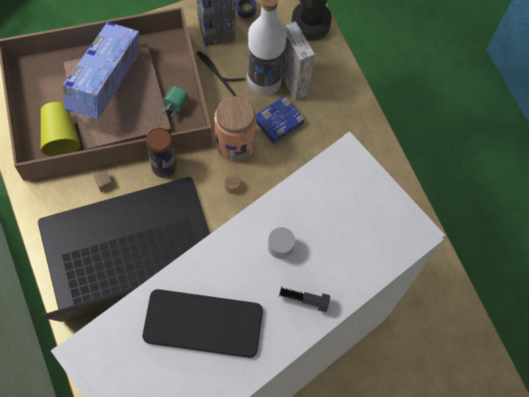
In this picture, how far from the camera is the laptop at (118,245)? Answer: around 5.5 feet
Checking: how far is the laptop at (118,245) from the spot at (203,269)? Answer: around 1.8 feet
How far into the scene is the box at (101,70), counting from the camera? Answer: around 5.5 feet
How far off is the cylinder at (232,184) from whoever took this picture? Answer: around 5.6 feet
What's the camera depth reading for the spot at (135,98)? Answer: around 5.8 feet
